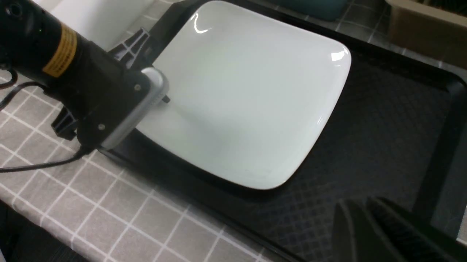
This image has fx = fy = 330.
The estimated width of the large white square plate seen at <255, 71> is 0.246 metres.
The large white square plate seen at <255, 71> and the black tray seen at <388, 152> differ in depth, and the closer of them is the black tray.
